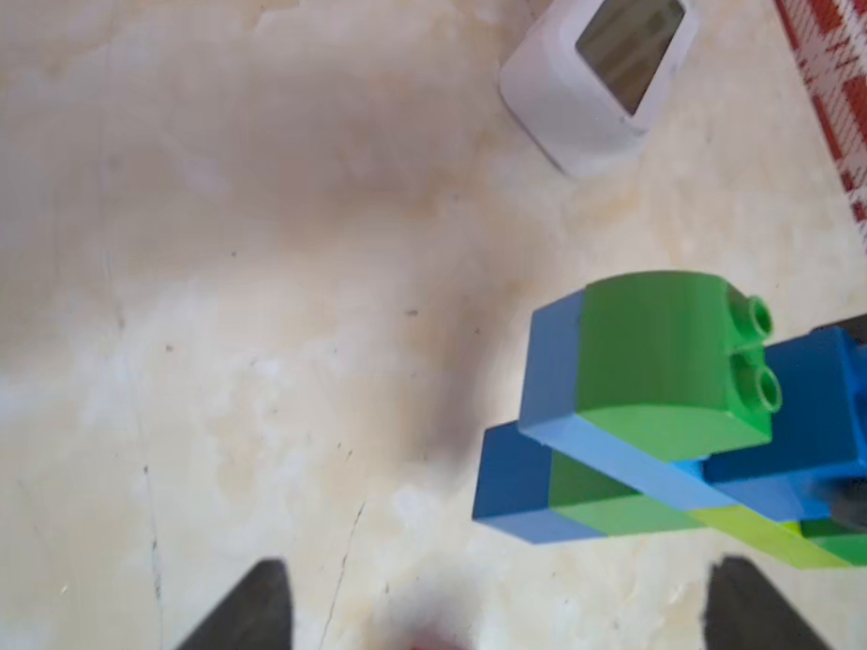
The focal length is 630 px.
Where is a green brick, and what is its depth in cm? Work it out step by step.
Location: (679, 389)
Edges: (577, 366), (765, 366)
Size in the image = 765 - 577 = 188 px
Physical size: about 3.9 cm
Distance from the camera = focal length * physical size / size in the image = 630 * 3.9 / 188 = 13.1 cm
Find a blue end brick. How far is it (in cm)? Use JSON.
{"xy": [841, 432], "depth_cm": 14.0}
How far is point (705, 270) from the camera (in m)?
0.414
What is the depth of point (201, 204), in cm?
22.3
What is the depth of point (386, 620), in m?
0.228
